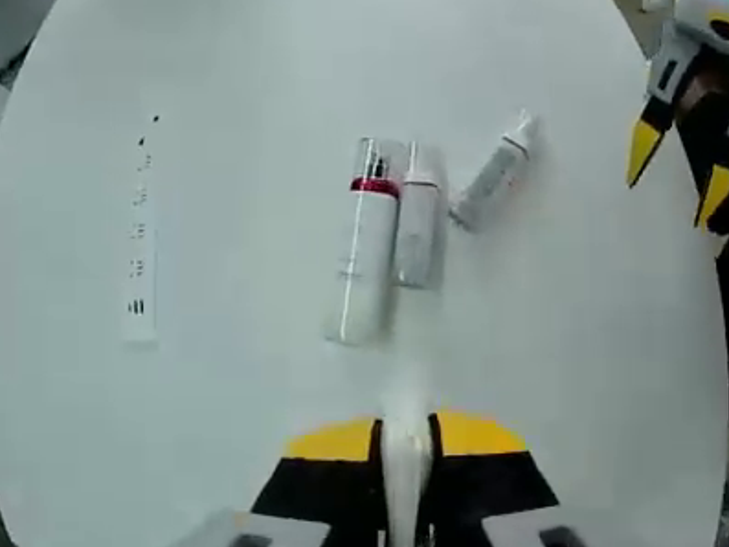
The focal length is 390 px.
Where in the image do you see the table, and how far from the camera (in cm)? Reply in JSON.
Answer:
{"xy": [232, 68], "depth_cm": 38.6}

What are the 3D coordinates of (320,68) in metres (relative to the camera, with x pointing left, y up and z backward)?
(0.049, 0.211, -0.362)

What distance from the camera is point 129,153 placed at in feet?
1.309

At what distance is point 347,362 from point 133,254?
0.265 metres

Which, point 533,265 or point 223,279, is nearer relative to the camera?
point 533,265

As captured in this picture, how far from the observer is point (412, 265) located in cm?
29.1

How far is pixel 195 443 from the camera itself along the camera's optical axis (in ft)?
1.090

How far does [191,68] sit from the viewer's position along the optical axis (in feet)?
1.313

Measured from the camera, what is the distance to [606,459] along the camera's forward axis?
26.1 cm

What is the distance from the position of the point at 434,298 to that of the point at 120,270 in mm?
339

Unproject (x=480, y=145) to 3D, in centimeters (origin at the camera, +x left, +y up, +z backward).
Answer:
(-10.2, 11.2, -31.9)

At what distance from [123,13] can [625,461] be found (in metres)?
0.928

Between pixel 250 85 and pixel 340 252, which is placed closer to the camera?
pixel 340 252

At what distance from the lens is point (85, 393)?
36.7 centimetres

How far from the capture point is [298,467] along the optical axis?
0.083m

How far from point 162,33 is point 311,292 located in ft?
1.473

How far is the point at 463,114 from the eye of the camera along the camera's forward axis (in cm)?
32.6

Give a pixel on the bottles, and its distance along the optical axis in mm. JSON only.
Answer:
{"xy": [388, 243], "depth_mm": 294}

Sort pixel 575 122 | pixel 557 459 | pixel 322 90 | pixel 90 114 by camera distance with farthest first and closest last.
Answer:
pixel 90 114 → pixel 322 90 → pixel 575 122 → pixel 557 459
